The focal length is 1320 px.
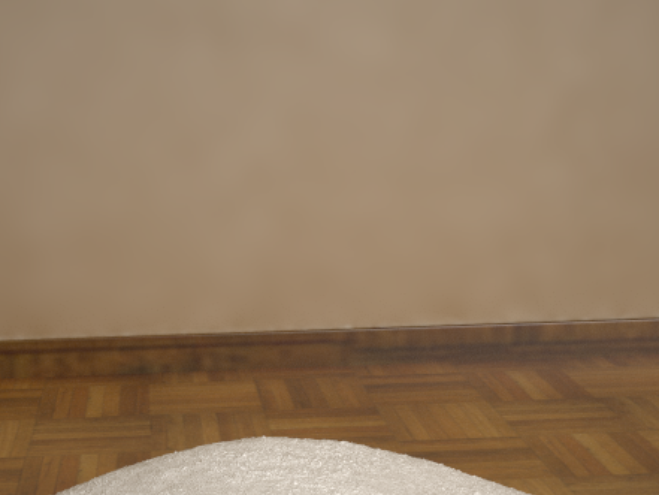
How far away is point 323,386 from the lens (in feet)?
10.6

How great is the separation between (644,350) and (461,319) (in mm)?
503

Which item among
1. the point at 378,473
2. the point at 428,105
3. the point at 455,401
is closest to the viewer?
the point at 378,473

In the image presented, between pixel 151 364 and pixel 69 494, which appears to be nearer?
pixel 69 494

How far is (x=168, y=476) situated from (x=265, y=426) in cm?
181

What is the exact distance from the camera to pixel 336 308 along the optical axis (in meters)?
3.41

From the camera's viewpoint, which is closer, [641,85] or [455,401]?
[455,401]

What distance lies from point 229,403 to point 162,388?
0.21 meters

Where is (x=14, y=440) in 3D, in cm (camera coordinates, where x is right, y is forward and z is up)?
(-68, 282, -41)

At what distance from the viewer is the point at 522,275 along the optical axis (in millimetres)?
3472

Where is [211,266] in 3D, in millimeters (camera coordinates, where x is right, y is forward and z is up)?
(-300, 3347, -49)

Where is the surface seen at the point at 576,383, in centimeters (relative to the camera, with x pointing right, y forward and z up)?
(60, 327, -33)

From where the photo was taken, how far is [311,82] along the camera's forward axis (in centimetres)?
331

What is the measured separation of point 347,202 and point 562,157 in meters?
0.57

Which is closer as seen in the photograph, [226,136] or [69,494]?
[69,494]

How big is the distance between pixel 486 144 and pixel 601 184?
1.07 ft

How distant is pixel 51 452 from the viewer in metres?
2.75

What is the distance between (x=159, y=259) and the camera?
333 cm

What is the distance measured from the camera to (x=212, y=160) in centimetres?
330

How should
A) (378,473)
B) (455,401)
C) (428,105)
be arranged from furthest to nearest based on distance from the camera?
(428,105) > (455,401) > (378,473)

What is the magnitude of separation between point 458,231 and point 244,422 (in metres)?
0.83

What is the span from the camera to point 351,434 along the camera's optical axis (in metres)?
2.87

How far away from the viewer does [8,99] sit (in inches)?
126
